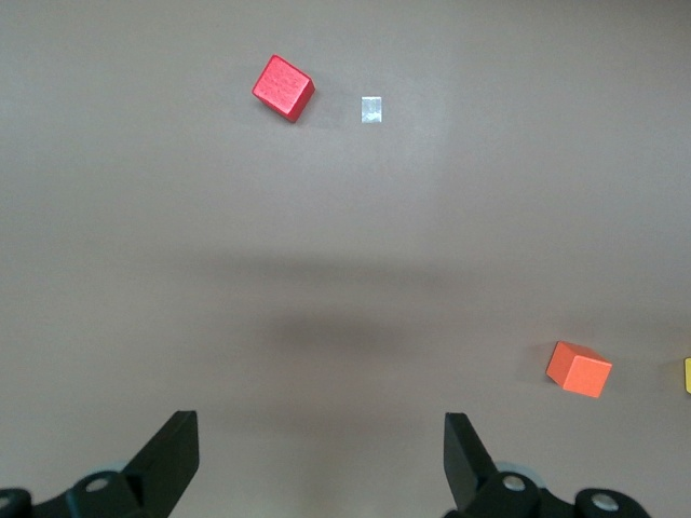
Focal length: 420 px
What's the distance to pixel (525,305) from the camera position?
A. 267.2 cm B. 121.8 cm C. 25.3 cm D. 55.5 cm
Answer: D. 55.5 cm
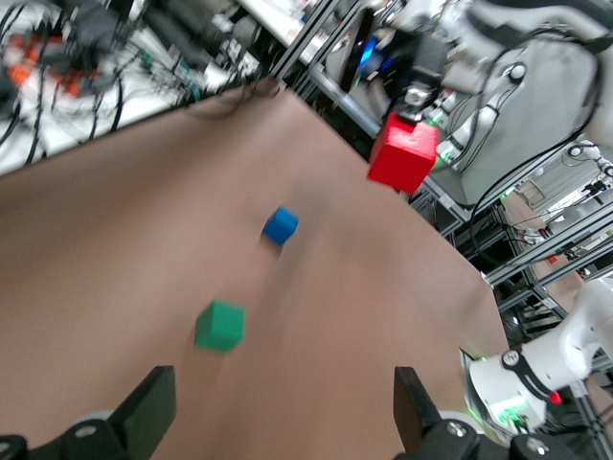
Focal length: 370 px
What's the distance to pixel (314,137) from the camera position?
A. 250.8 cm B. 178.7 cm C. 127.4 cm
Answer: C. 127.4 cm
